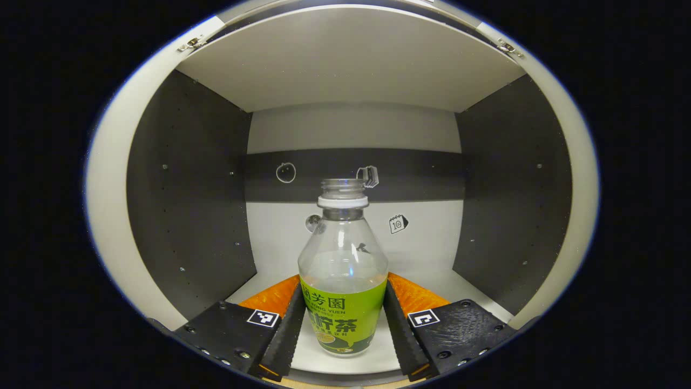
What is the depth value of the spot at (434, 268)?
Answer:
That's 345 millimeters.
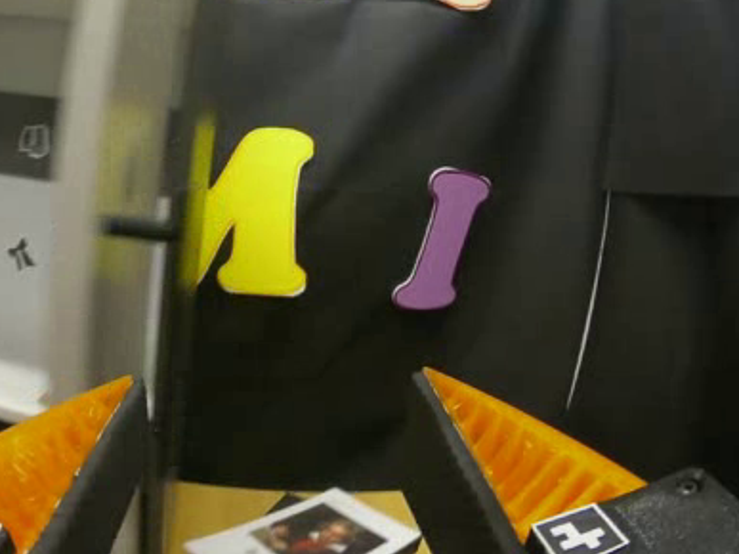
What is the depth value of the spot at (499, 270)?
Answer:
That's 1068 millimeters.
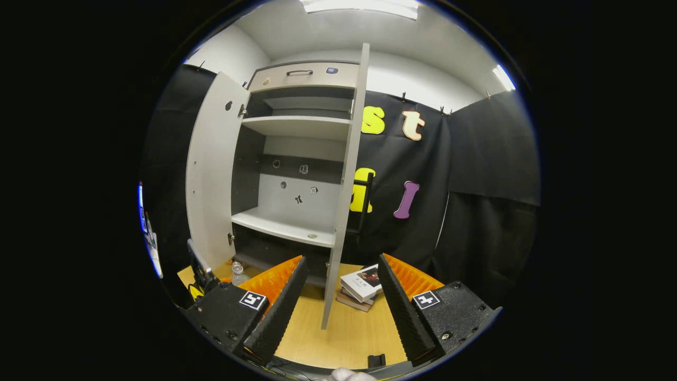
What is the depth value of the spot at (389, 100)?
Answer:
That's 842 millimeters.
